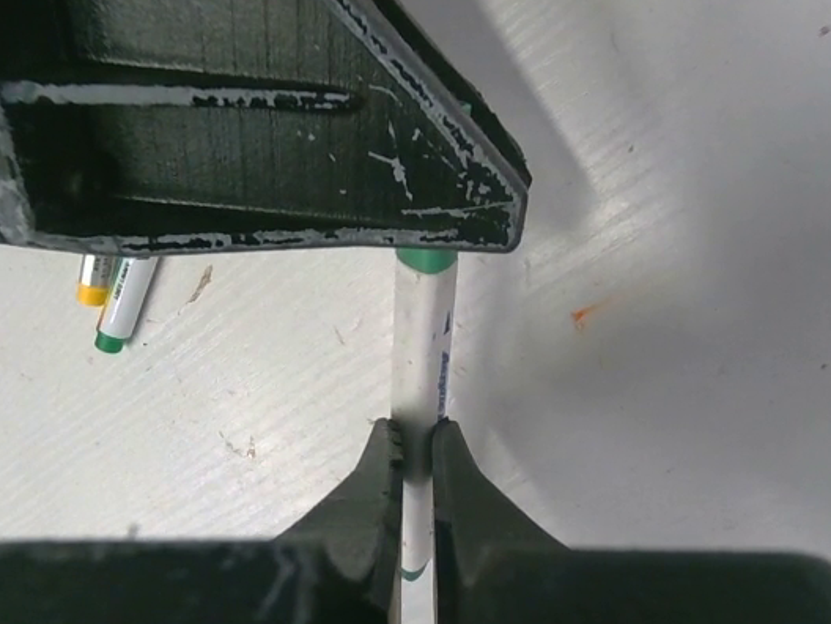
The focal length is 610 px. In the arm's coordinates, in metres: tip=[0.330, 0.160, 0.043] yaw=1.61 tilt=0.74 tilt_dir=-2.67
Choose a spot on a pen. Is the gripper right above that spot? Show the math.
Pen: pixel (132, 279)
Spot straight below the gripper: (454, 407)
Gap right in the image ≈ -0.106 m
Gap up in the image ≈ 0.033 m
Image right, in the arm's axes = (cos(yaw), sin(yaw)) = (cos(1.61), sin(1.61)) = (-0.039, 0.999)
Image up, in the arm's axes = (-sin(yaw), cos(yaw)) = (-0.999, -0.039)
Move = gap right · image right + gap up · image up = -0.106 · (-0.039, 0.999) + 0.033 · (-0.999, -0.039) = (-0.029, -0.107) m
Goal = tip + move = (0.330, 0.160) + (-0.029, -0.107) = (0.301, 0.053) m
Length of the move = √((-0.029)² + (-0.107)²) = 0.111 m
Lined up (within 0.02 m)? 0.111 ≥ 0.02, so no
